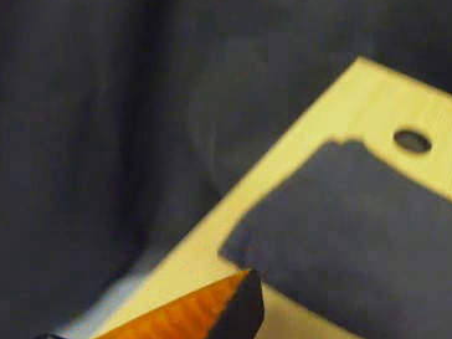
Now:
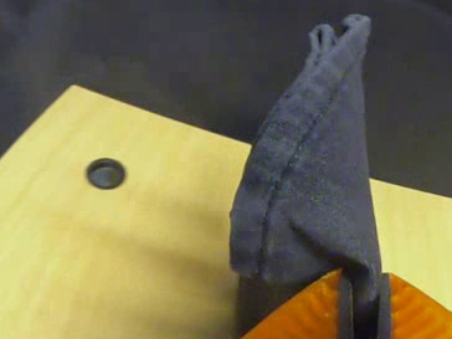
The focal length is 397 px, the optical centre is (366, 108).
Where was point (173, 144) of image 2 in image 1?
out of view
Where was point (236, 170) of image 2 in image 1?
out of view
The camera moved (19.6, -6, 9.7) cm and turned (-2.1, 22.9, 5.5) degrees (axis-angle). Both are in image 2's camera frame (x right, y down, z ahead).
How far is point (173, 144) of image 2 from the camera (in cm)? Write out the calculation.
In image 1: out of view, so can't triangulate
Depth: about 54.1 cm
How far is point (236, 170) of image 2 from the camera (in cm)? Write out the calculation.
In image 1: out of view, so can't triangulate
Depth: about 55.5 cm
